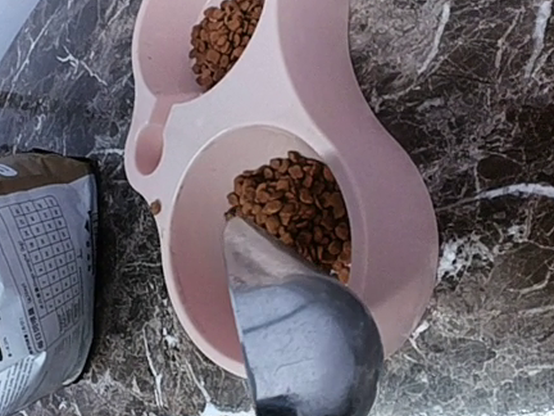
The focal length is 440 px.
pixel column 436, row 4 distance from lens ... 20.8 centimeters
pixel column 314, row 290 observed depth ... 10.9 centimeters
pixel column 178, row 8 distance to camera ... 29.8 centimeters
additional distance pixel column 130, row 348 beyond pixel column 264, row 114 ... 15.9 centimeters
